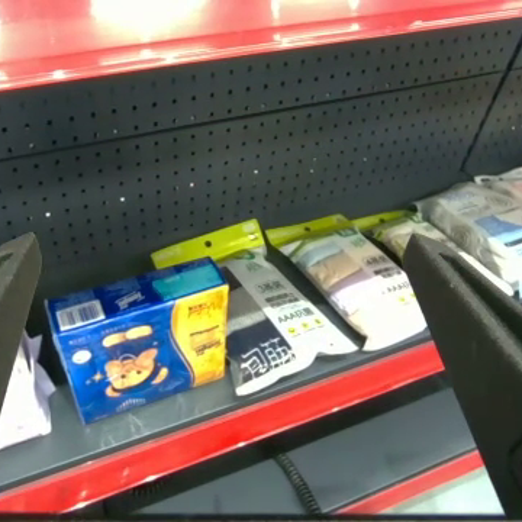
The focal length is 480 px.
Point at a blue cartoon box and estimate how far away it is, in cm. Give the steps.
Position in the image: (137, 326)
Opposite edges: (63, 362), (225, 319)
Apparent size = √((225 - 63)² + (362 - 319)²) = 168 px
Real size ≈ 15.6 cm
Depth = focal length · real size / apparent size = 480 · 15.6 / 168 = 44.6 cm
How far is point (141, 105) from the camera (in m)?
0.54
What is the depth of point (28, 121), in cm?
50.5
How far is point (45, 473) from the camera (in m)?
0.46
